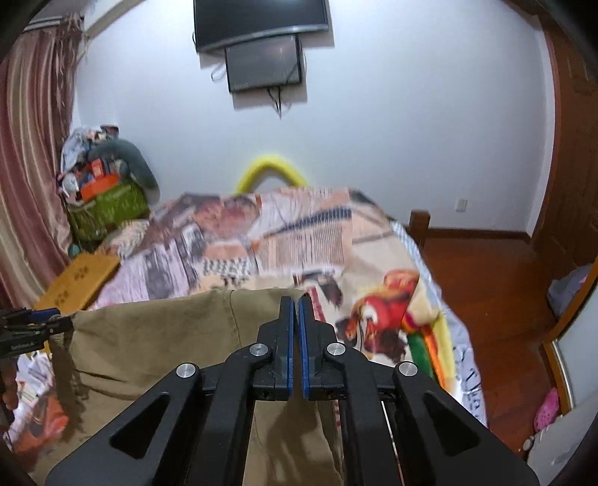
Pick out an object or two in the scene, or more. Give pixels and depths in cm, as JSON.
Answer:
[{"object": "newspaper-print blanket", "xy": [292, 239], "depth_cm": 49.0}]

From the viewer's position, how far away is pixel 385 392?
61 millimetres

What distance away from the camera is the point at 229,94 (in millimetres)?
1064

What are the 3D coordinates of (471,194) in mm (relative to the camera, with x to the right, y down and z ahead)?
(1209, -362, 1192)

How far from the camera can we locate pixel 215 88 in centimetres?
104.3

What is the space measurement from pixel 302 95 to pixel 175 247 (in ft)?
3.311

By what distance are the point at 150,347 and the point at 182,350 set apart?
0.128ft

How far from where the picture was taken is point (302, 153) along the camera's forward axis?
48.69 inches

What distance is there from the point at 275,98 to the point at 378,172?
2.365 feet

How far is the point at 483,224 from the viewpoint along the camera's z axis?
4.241 ft

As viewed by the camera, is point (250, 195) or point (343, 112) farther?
point (343, 112)

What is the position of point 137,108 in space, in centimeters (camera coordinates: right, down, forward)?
(-107.2, -96.8, 110.9)

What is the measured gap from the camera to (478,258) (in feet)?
3.860

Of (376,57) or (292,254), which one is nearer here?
(292,254)

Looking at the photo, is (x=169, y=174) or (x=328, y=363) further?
(x=169, y=174)

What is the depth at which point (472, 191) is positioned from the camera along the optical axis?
3.857ft

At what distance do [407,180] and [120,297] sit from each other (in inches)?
57.71

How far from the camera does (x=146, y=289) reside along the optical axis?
18.90 inches
